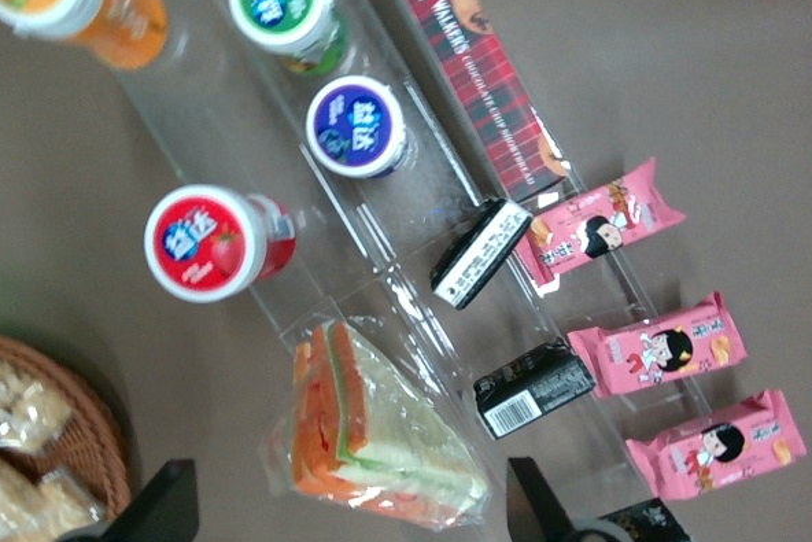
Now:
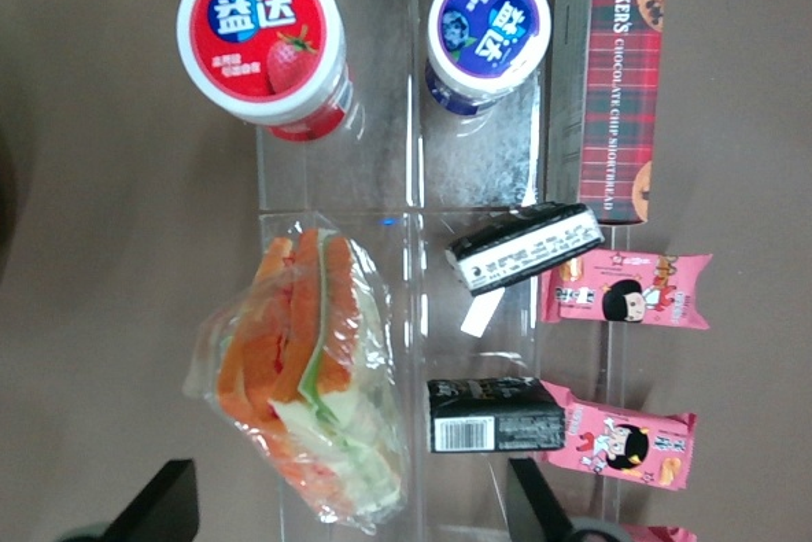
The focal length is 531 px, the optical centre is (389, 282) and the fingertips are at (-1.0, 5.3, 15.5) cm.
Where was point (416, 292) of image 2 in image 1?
[428, 320]
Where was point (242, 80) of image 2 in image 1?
[205, 279]
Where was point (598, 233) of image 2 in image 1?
[526, 213]
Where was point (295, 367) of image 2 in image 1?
[334, 441]
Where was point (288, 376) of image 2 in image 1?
[333, 449]
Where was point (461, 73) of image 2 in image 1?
[353, 168]
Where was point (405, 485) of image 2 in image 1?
[483, 474]
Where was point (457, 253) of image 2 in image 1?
[431, 284]
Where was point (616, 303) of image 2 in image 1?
[594, 241]
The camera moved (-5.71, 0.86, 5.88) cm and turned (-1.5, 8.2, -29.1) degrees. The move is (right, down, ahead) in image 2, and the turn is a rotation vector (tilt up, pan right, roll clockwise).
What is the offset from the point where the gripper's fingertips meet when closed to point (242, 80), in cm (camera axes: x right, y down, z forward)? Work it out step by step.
Match in image 1: (205, 279)
Lens distortion: small
With the camera's turn undone = (205, 279) rotated by (1.5, -8.2, 29.1) degrees = (148, 151)
Shift in x = 148 − 242 = -94 px
Pixels from centre = 148 − 389 = -241 px
Depth = (focal length × move right − pixels from centre × move ahead) / shift = (531 × (-5.71) − (-241) × 5.88) / (-94) = (-3032.01 − (-1417.08)) / (-94) = -1614.93 / (-94) = 17.2 cm
Right of the camera = (x − centre x) × depth / focal length = (242 − 389) × 17.2 / 531 = -4.8 cm
Down from the camera = (y − centre y) × depth / focal length = (80 − 282) × 17.2 / 531 = -6.5 cm
From the fingertips = (right, down, depth) − fingertips = (-4.8, -6.5, 17.2) − (-1.0, 5.3, 15.5) = (-3.8, -11.8, 1.7) cm
Would closing now pinch that exact spot? no
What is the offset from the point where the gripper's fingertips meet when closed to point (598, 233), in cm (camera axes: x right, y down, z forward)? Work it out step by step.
Match in image 1: (526, 213)
Lens distortion: small
With the camera's turn undone = (526, 213) rotated by (1.5, -8.2, 29.1) degrees = (470, 256)
Shift in x = 470 − 598 = -128 px
Pixels from centre = 470 − 389 = 81 px
Depth = (focal length × move right − pixels from centre × move ahead) / shift = (531 × (-5.71) − 81 × 5.88) / (-128) = (-3032.01 − 476.28) / (-128) = -3508.29 / (-128) = 27.4 cm
Right of the camera = (x − centre x) × depth / focal length = (598 − 389) × 27.4 / 531 = 10.8 cm
Down from the camera = (y − centre y) × depth / focal length = (233 − 282) × 27.4 / 531 = -2.5 cm
From the fingertips = (right, down, depth) − fingertips = (10.8, -2.5, 27.4) − (-1.0, 5.3, 15.5) = (11.8, -7.8, 11.9) cm
Would closing now pinch that exact spot? no
